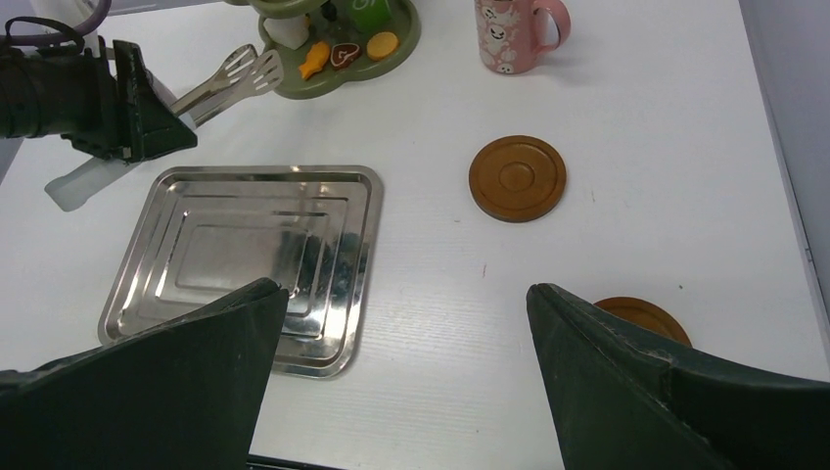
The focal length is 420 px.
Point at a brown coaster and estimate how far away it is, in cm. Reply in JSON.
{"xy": [517, 168], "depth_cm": 49.0}
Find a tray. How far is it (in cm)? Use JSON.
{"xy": [240, 224], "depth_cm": 55.4}
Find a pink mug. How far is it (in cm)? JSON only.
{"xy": [511, 20], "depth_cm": 46.8}
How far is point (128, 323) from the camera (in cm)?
53.4
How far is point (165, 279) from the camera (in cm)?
54.7
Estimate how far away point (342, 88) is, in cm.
60.7
